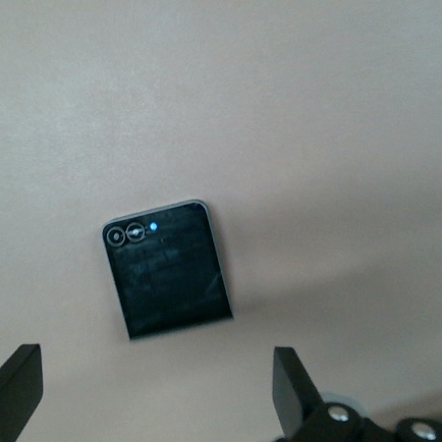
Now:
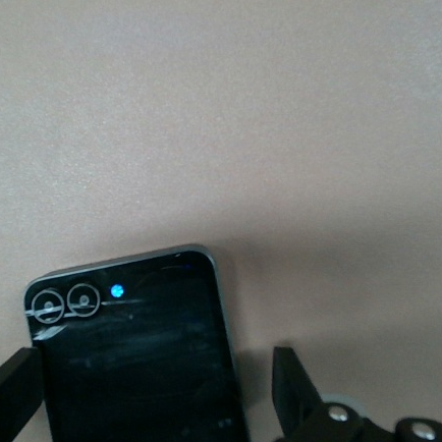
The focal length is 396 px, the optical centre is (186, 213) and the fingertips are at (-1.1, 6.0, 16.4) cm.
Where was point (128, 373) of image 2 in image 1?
[163, 275]
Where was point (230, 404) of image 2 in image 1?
[219, 288]
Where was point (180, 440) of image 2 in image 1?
[194, 308]
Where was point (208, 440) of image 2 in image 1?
[207, 306]
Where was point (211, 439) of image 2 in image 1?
[209, 306]
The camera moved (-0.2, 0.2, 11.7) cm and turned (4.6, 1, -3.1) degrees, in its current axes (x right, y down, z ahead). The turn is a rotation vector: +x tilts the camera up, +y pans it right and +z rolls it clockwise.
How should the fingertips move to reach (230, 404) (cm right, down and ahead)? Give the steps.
Same point in image 1: (219, 288)
Lens distortion: small
Without the rotation = (219, 288) rotated by (-4.6, -1, 3.1) degrees = (208, 323)
Parallax in y = 323 − 404 = -81 px
Pixels from centre = 323 − 213 = 110 px
Depth = (focal length × move down − pixels from centre × move ahead) / parallax = (396 × 0.2 − 110 × 11.7) / (-81) = (79.2 − 1287) / (-81) = -1207.8 / (-81) = 14.9 cm
Right of the camera = (x − centre x) × depth / focal length = (230 − 186) × 14.9 / 396 = 1.7 cm
Down from the camera = (y − centre y) × depth / focal length = (404 − 213) × 14.9 / 396 = 7.2 cm
From the fingertips = (right, down, depth) − fingertips = (1.7, 7.2, 14.9) − (-1.1, 6.0, 16.4) = (2.8, 1.2, -1.5) cm
Is that point where the fingertips would close? maybe
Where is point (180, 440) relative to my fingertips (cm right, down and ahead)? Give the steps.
Same point in image 1: (194, 308)
Lens distortion: small
Without the rotation = (194, 308) rotated by (-4.6, -1, 3.1) degrees = (181, 342)
Parallax in y = 342 − 440 = -98 px
Pixels from centre = 342 − 213 = 129 px
Depth = (focal length × move down − pixels from centre × move ahead) / parallax = (396 × 0.2 − 129 × 11.7) / (-98) = (79.2 − 1509.3) / (-98) = -1430.1 / (-98) = 14.6 cm
Right of the camera = (x − centre x) × depth / focal length = (180 − 186) × 14.6 / 396 = -0.2 cm
Down from the camera = (y − centre y) × depth / focal length = (440 − 213) × 14.6 / 396 = 8.4 cm
From the fingertips = (right, down, depth) − fingertips = (-0.2, 8.4, 14.6) − (-1.1, 6.0, 16.4) = (0.9, 2.4, -1.8) cm
Is that point where the fingertips would close? no
